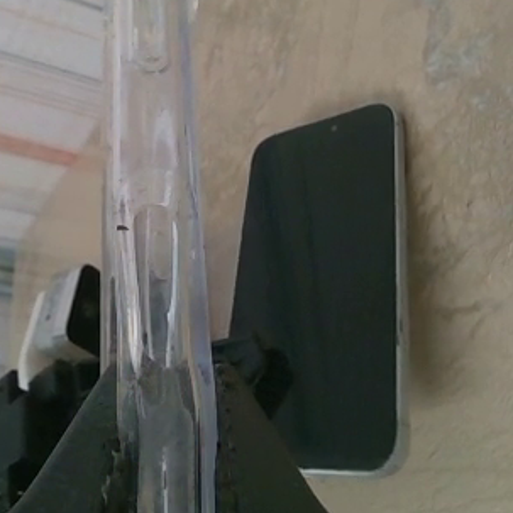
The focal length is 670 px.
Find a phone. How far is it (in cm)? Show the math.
Pixel: (320, 280)
Edge pixels: (316, 123), (321, 472)
Span in pixels = √((321 - 316)² + (472 - 123)²) = 349 px
Physical span ≈ 14.2 cm
Depth = focal length · physical span / span in pixels = 670 · 14.2 / 349 = 27.3 cm
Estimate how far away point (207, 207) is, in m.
0.42
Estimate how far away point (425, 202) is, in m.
0.25
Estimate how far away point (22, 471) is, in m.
0.23
